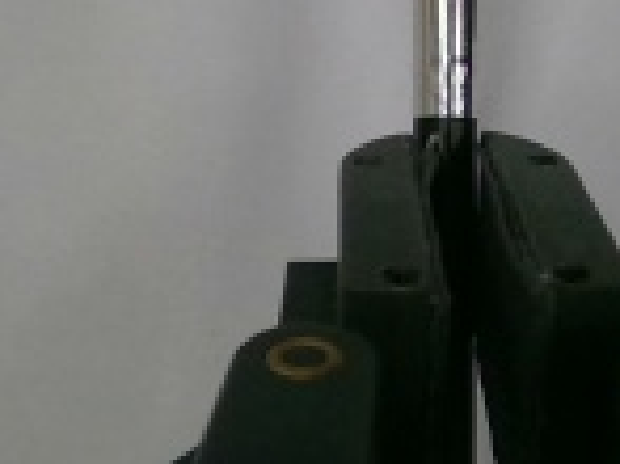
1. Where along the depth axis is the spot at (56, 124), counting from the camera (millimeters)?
About 145 mm from the camera.
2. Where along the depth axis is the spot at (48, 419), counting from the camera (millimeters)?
About 142 mm from the camera.
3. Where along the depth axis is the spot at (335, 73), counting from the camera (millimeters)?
About 142 mm from the camera.
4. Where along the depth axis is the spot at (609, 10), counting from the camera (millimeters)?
About 139 mm from the camera.
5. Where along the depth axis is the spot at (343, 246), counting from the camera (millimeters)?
About 84 mm from the camera.
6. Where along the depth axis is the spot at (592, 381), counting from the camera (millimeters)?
About 79 mm from the camera.
